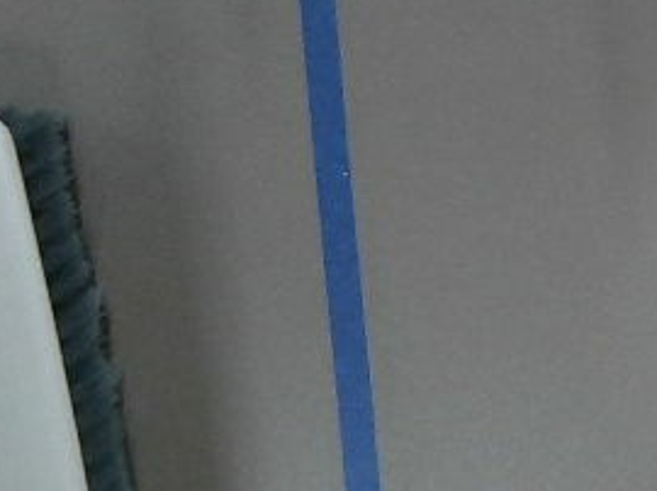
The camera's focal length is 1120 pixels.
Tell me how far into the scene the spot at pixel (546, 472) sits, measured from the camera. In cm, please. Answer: 32.0 cm
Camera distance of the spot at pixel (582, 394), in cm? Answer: 31.8 cm
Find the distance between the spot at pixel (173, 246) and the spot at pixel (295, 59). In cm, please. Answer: 6.3 cm
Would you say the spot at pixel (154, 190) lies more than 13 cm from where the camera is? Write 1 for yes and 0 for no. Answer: 1
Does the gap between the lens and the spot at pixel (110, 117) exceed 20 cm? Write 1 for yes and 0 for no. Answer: 1
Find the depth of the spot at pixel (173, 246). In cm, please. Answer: 32.3 cm
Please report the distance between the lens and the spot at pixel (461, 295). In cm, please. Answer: 31.8 cm
